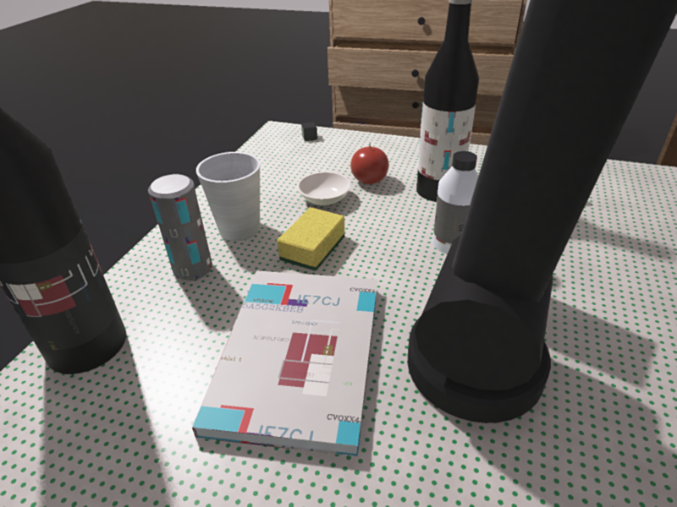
**Quick one: depth of the can at [181, 226]? Answer in centimeters.**
60.4cm

**Measure how far the bottle at [454, 199] and the can at [181, 226] are from each other. Answer in centimeters.**
34.2cm

**Tell me which of the book at [294, 365] and the bottle at [454, 199] is more distant from the lens.**
the bottle

**Looking at this photo, what's the depth of point [203, 355]? Answer in centimeters.**
55.9cm

**What is the depth value of point [620, 356]? Answer in centimeters.**
54.2cm

**Find the distance between point [591, 382] and the camera. Answer in centimeters.**
51.6cm

